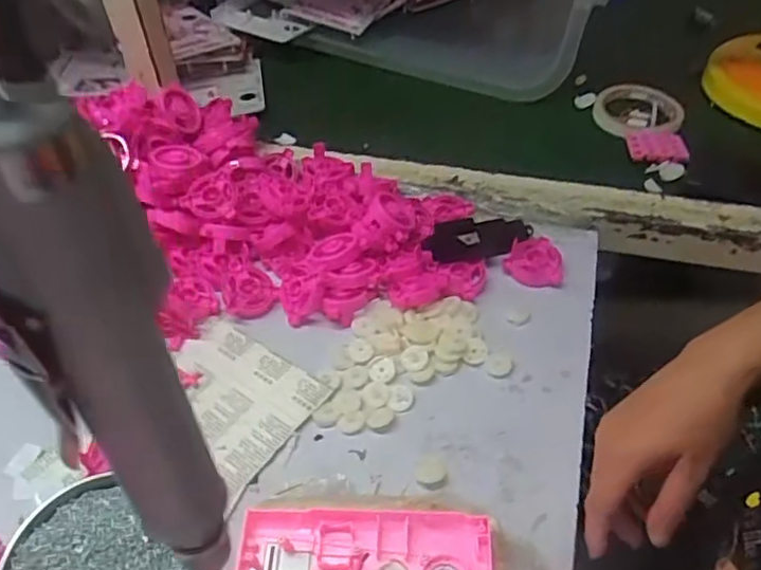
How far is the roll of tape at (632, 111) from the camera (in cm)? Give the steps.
Edge pixels: (592, 117), (681, 105)
Actual span ≈ 10.6 cm
Apparent span = √((681 − 592)² + (117 − 105)²) = 90 px
Focal length ≈ 630 px
Distance = focal length × actual span ÷ apparent span = 630 × 10.6 ÷ 90 = 74.2 cm
